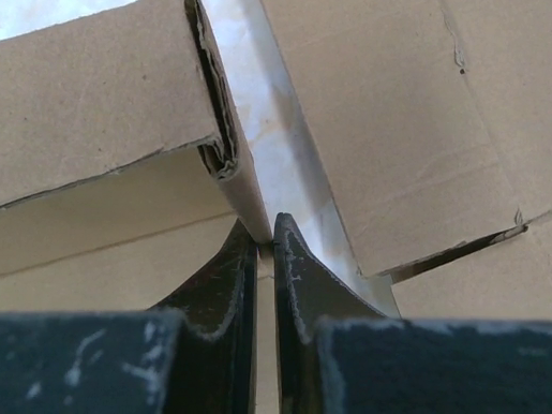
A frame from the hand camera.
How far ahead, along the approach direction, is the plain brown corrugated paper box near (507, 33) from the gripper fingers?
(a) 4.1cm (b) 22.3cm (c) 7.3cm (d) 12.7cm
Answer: (c)
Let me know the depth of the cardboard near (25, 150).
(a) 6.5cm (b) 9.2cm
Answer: (b)
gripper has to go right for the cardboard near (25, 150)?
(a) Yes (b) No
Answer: (b)
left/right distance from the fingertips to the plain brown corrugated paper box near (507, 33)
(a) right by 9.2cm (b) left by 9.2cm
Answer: (a)
